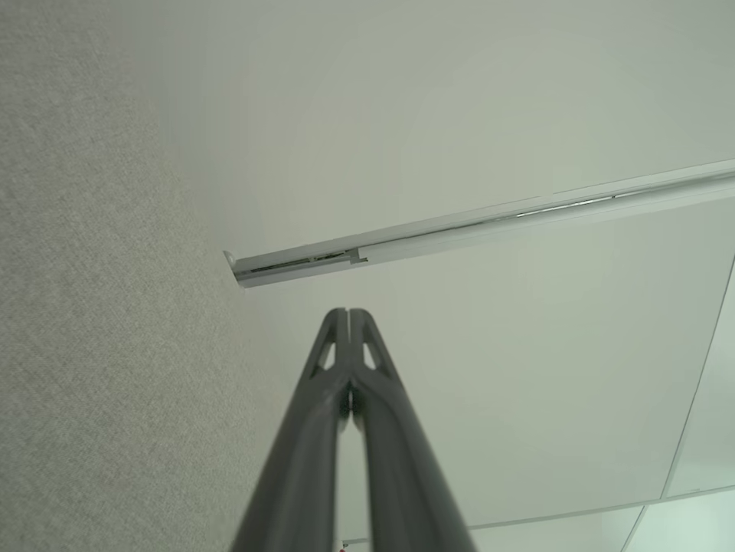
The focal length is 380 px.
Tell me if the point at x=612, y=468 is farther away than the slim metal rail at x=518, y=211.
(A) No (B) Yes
B

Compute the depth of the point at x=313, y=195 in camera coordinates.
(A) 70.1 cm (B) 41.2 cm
A

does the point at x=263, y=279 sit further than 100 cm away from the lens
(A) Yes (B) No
B

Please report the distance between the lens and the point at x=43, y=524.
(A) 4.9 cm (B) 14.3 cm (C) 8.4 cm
B

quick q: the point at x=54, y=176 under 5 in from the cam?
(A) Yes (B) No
B

